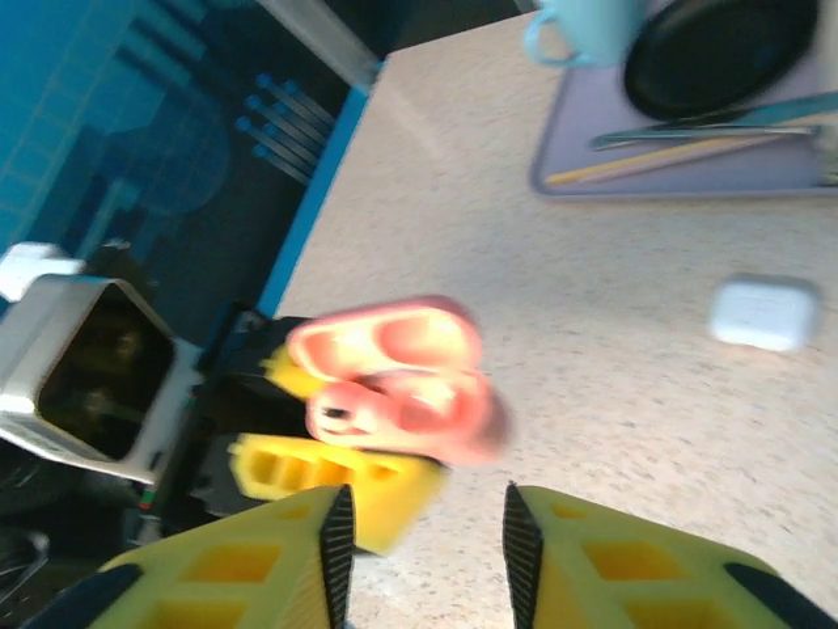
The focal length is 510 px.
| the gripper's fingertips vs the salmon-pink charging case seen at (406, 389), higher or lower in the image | lower |
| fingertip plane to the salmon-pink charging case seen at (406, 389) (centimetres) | 5.6 |
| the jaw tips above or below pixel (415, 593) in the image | above |
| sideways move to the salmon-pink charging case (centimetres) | 0.6 to the left |
